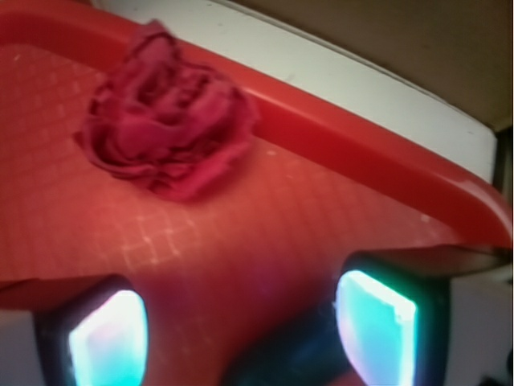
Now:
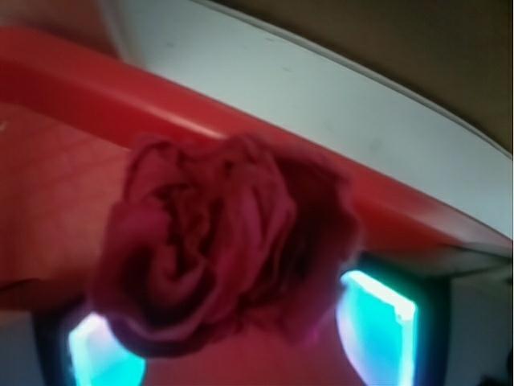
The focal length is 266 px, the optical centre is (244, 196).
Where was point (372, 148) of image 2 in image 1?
[284, 80]
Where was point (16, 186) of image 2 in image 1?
[20, 92]
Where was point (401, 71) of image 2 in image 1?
[308, 21]
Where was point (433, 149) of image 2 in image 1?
[340, 83]
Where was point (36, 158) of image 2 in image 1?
[35, 74]
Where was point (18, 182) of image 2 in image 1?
[22, 89]
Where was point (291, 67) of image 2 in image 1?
[224, 23]
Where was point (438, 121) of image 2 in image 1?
[347, 63]
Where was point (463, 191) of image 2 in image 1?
[368, 117]
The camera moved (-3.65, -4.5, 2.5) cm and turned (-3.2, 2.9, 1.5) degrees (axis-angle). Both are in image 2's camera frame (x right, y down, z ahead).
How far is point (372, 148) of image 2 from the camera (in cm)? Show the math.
In image 1: (284, 80)
Lens distortion: small
Without the rotation = (284, 80) rotated by (3.2, -2.9, -1.5) degrees = (268, 62)
Shift in x = 268 - 372 = -104 px
Pixels from centre = 268 - 244 = 24 px
Depth = (focal length * move right - pixels from centre * move ahead) / shift = (266 * (-3.65) - 24 * 2.5) / (-104) = (-970.9 - 60) / (-104) = -1030.9 / (-104) = 9.9 cm
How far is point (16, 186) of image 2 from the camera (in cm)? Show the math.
In image 1: (20, 92)
Lens distortion: too large to triangulate
Estimated depth: about 7.1 cm
